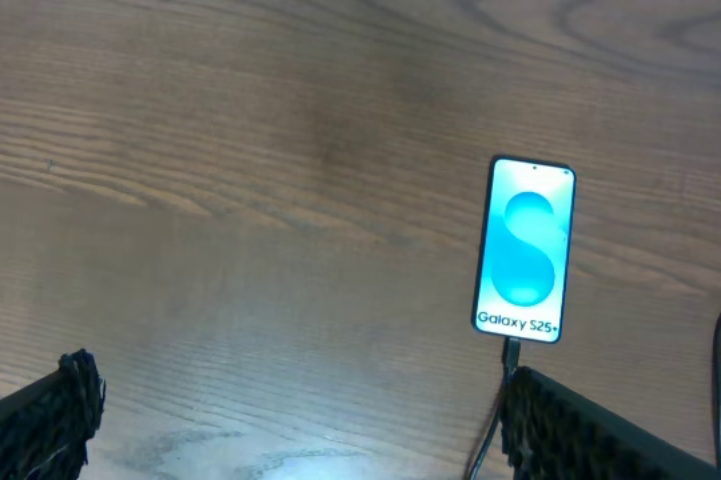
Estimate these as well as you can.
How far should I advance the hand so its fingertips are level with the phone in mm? Around 279 millimeters
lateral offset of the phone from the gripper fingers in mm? Right by 200 millimeters
